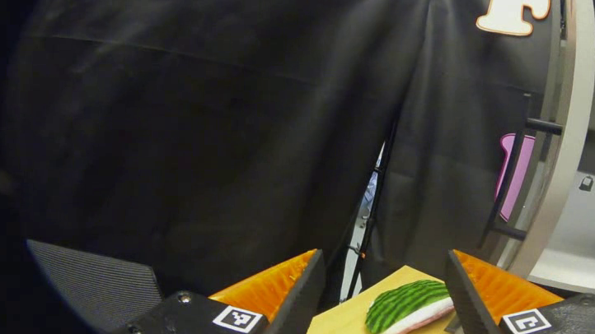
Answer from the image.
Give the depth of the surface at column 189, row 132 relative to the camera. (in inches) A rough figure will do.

16 inches

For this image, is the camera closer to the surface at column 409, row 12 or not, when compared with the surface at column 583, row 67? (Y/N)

N

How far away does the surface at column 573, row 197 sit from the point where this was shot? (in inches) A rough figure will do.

13 inches

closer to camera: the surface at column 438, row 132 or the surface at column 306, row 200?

The surface at column 306, row 200

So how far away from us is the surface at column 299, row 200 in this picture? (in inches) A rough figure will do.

22 inches

